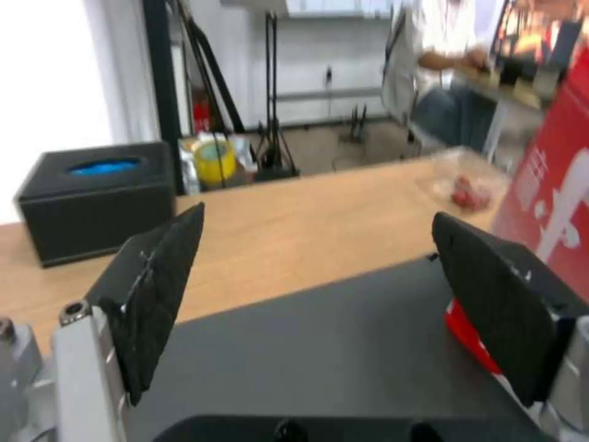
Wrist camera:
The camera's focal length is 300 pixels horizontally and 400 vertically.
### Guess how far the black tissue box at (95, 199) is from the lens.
17.2 inches

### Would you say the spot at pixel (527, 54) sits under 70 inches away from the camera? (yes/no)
yes

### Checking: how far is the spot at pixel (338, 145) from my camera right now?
111.6 inches

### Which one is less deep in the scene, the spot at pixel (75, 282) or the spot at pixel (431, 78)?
the spot at pixel (75, 282)

